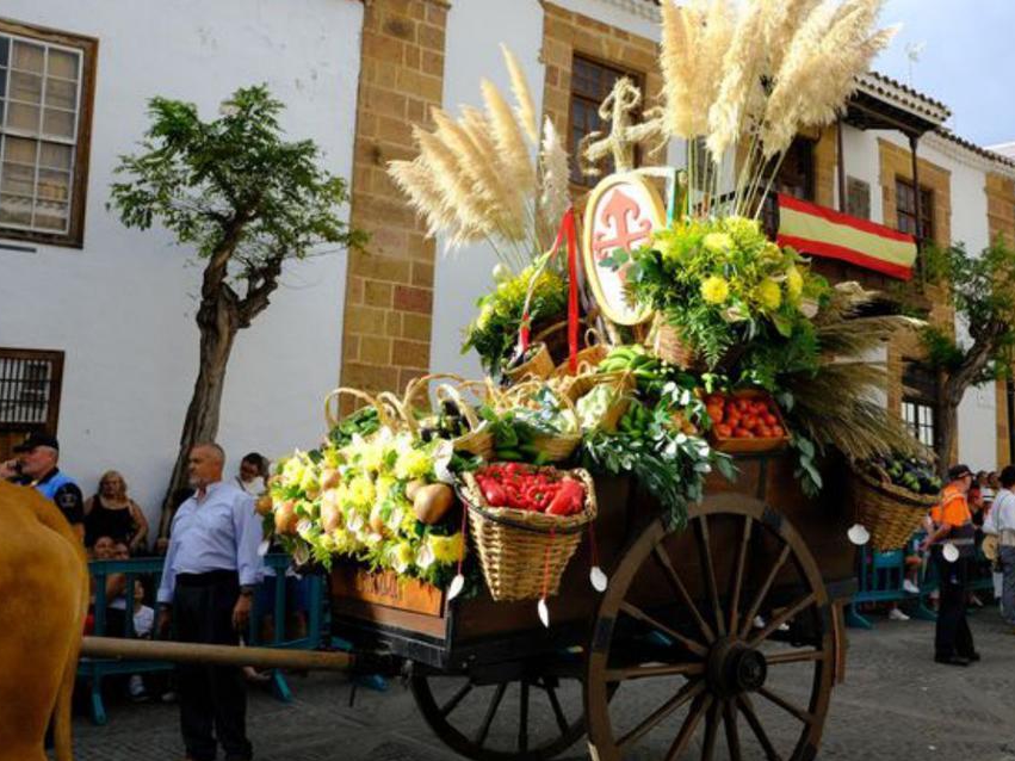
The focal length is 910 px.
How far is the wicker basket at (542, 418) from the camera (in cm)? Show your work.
Endpoints: (546, 383), (546, 462)
Physical span ≈ 28.5 cm
Apparent span = 462 − 383 = 79 px
Depth = focal length × physical span / apparent span = 910 × 28.5 / 79 = 328.3 cm
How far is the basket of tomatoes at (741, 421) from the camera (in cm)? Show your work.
Endpoints: (710, 426), (786, 426)
Physical span ≈ 31.7 cm
Apparent span = 786 − 710 = 76 px
Depth = focal length × physical span / apparent span = 910 × 31.7 / 76 = 379.6 cm
